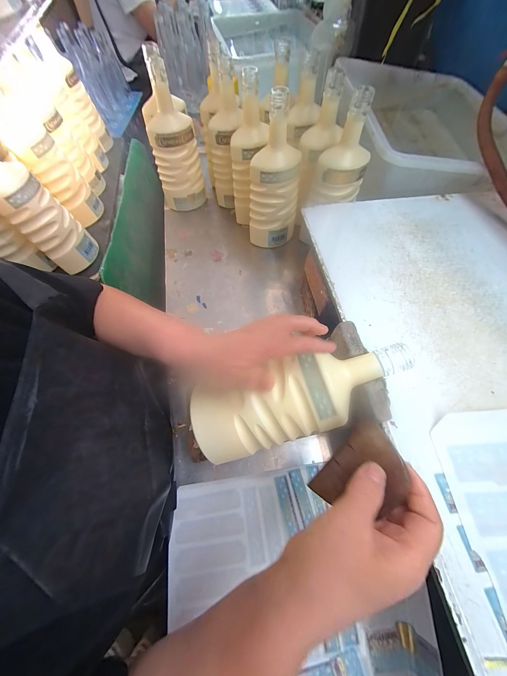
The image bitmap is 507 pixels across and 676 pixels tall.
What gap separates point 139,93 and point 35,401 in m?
1.39

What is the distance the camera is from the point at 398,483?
183 mm

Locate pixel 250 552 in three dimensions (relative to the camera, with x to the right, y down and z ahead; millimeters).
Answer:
(-4, 282, 294)

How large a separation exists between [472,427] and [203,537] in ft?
1.18

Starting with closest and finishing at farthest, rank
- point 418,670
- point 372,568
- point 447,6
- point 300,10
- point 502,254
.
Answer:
point 372,568 < point 418,670 < point 502,254 < point 447,6 < point 300,10

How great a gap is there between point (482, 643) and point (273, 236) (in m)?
0.60

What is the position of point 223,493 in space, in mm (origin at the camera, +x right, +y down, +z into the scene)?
(-44, 229, 329)

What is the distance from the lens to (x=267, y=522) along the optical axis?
0.31 meters

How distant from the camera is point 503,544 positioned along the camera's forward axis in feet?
0.67

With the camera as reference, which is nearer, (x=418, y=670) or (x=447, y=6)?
(x=418, y=670)

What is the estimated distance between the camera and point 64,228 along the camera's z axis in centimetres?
42.7

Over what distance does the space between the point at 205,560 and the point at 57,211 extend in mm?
620

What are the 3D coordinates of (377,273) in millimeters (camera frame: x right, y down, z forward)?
(196, -102, 354)

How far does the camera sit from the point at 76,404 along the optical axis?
0.21m

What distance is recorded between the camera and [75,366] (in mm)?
227

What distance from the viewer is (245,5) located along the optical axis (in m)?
0.82

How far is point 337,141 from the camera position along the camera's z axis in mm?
397

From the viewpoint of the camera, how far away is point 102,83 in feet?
2.76

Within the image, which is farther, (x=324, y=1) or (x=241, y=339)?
(x=324, y=1)

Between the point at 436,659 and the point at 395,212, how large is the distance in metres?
0.60

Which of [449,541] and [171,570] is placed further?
[171,570]

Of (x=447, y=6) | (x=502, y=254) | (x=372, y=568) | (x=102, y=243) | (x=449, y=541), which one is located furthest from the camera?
(x=447, y=6)

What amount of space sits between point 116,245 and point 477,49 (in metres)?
1.13
